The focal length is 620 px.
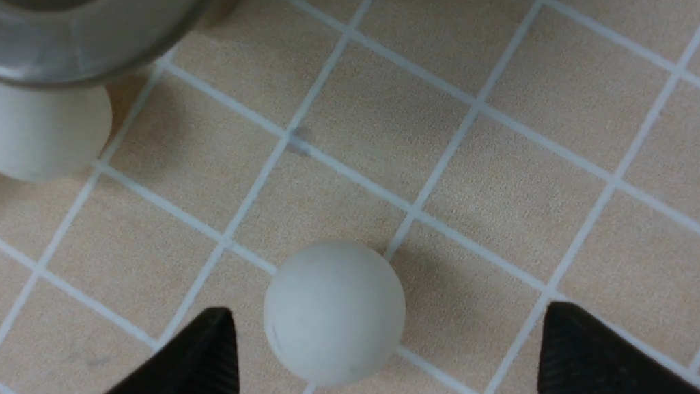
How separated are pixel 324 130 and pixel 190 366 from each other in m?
0.117

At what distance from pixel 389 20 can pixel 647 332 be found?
126 millimetres

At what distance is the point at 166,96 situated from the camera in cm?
20.5

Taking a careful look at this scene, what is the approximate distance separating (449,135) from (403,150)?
0.016 metres

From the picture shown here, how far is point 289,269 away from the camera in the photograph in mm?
170

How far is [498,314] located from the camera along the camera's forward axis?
19.2cm

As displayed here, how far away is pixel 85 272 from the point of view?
205mm

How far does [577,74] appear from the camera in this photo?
0.633ft

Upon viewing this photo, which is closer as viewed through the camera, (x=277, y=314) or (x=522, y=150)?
(x=277, y=314)

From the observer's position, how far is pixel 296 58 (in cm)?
20.1

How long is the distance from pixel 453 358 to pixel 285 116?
93 mm

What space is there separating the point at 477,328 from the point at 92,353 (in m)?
0.123

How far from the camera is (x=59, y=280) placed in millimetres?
206

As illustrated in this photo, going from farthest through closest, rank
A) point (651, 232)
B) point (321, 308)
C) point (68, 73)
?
point (651, 232), point (321, 308), point (68, 73)

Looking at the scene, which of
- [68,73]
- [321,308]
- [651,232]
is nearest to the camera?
[68,73]

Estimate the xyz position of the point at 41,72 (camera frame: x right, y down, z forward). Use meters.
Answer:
(-0.056, -0.023, 0.113)

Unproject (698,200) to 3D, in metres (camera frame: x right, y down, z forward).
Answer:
(0.107, 0.001, 0.188)

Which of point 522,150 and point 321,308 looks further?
point 522,150

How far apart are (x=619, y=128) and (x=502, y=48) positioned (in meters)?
0.044

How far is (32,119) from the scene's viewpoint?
0.560 ft

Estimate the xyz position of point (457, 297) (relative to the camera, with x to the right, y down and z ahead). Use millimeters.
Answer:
(34, 31, 193)

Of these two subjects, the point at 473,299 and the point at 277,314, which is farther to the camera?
the point at 473,299

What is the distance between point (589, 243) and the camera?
19.0 cm
